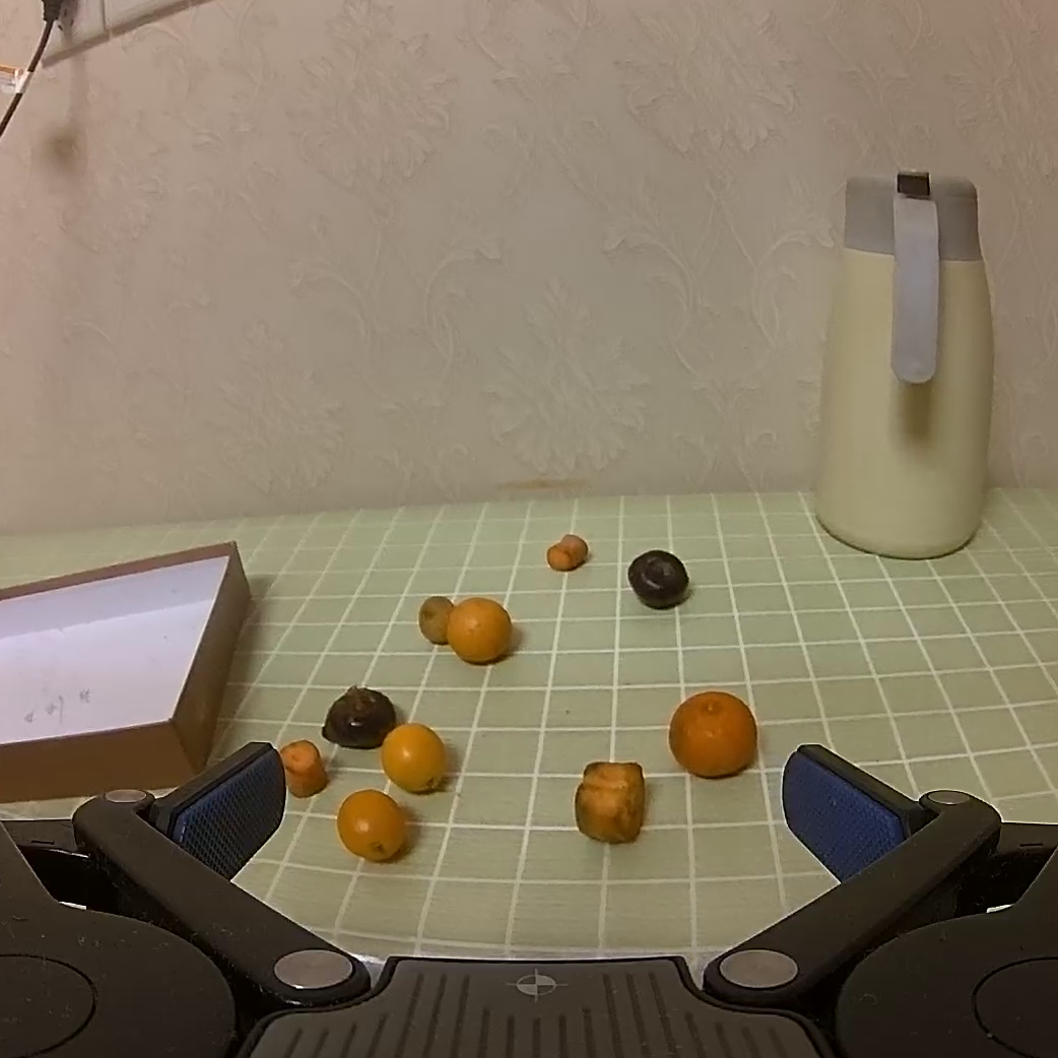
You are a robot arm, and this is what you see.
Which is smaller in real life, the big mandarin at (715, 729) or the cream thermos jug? big mandarin
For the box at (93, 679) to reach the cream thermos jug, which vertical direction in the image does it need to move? up
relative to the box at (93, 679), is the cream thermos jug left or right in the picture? right
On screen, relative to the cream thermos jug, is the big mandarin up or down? down
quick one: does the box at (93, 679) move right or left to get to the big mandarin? right
